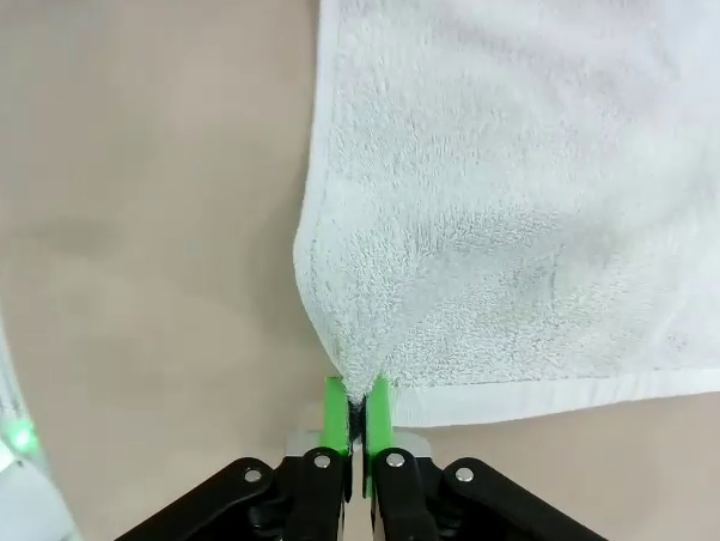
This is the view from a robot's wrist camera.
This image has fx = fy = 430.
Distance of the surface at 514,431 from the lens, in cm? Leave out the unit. 19.2
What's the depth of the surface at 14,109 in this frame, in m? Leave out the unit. 0.144
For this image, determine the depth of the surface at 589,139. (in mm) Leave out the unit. 147
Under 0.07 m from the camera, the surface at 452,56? no
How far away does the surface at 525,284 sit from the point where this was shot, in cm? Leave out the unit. 16.2
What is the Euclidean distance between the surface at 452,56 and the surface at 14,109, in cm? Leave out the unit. 19.2
